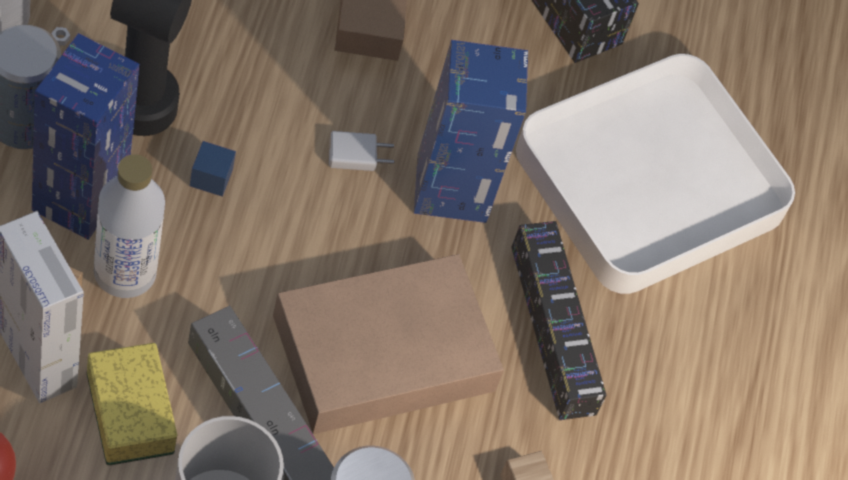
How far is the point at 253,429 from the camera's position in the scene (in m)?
1.985

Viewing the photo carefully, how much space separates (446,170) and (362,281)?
0.135 m

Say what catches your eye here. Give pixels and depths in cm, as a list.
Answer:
- box (386, 343): 211.2 cm

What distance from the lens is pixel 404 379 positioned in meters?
2.096

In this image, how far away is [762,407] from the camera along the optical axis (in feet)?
7.201

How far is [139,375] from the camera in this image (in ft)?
6.763

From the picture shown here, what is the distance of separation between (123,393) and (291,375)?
0.550ft

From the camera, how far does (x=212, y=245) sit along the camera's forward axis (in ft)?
7.180

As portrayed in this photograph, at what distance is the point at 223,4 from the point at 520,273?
42.2 cm

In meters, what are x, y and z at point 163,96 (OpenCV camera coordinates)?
(-0.254, -0.140, 2.224)

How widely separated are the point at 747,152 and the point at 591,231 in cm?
20.1

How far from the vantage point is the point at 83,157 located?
2.053 metres

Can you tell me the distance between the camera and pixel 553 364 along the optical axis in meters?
2.149

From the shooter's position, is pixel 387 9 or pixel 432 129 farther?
pixel 387 9

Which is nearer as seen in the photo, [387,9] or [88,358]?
[88,358]

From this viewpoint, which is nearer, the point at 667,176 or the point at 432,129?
the point at 432,129

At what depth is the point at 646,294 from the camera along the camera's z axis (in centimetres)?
223.9

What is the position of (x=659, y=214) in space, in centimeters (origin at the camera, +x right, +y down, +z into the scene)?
(23.6, -2.6, 228.6)
